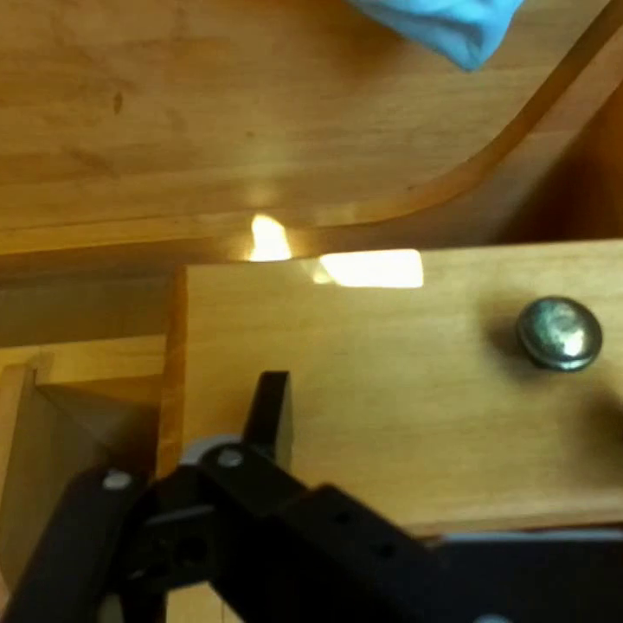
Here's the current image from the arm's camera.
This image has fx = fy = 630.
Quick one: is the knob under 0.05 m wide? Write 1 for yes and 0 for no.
1
